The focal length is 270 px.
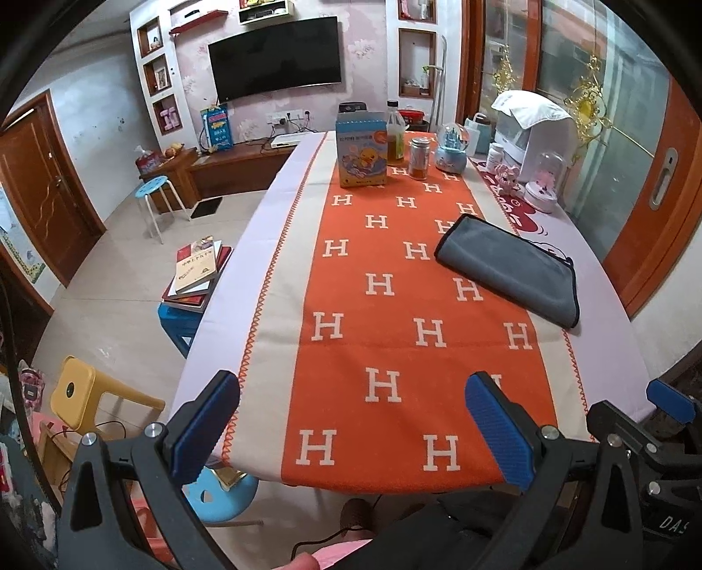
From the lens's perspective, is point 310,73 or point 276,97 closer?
point 310,73

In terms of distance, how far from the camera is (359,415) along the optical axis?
31.0 centimetres

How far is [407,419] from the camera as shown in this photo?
303mm

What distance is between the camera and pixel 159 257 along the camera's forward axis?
5.595 feet

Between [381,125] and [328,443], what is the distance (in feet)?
2.054

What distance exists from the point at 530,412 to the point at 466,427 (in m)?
0.103

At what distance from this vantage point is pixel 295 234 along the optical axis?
21.07 inches

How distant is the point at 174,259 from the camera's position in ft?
5.480

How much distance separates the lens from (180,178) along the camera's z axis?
1.855 metres

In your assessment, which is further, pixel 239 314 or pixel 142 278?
pixel 142 278

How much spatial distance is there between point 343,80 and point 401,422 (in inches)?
93.55

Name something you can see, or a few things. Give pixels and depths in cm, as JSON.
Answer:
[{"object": "table", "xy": [272, 246], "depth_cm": 51.8}]

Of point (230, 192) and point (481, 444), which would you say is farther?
point (230, 192)

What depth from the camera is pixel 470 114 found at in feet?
4.328

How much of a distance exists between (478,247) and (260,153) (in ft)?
6.498

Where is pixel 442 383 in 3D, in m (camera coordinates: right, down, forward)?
(0.123, 0.114, 0.330)

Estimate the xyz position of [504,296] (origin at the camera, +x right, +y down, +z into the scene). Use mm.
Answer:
(266, -1, 412)

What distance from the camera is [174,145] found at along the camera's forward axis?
6.094 ft
